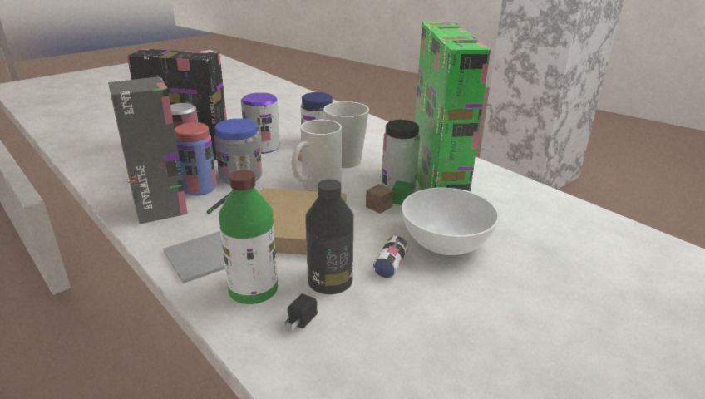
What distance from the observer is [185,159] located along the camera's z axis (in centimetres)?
89.4

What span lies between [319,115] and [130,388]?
3.204 feet

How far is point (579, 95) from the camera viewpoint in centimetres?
231.4

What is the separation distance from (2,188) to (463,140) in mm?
1925

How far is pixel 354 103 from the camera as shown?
1048mm

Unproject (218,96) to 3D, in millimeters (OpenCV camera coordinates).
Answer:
(-262, -202, 1026)

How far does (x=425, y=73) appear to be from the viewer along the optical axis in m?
0.906

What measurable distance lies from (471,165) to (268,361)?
441mm

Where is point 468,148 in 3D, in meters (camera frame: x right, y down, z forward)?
(0.181, -0.080, 0.823)

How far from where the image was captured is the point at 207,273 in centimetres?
73.5

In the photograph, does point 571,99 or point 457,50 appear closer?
point 457,50

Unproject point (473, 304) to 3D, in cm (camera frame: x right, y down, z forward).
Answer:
(15.9, 13.8, 69.1)

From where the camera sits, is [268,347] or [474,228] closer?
[268,347]

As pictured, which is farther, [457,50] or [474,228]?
[474,228]

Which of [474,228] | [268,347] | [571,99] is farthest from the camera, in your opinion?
[571,99]

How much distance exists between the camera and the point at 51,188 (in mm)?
2489

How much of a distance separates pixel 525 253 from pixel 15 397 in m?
1.426

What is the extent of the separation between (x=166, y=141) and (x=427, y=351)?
0.497 m

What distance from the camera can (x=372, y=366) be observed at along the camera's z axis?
1.952ft

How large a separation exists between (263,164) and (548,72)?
1596 millimetres

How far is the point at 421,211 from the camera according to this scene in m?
0.844

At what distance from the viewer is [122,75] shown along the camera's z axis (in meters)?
1.574

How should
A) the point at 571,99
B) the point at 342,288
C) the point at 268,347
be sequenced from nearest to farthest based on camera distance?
1. the point at 268,347
2. the point at 342,288
3. the point at 571,99
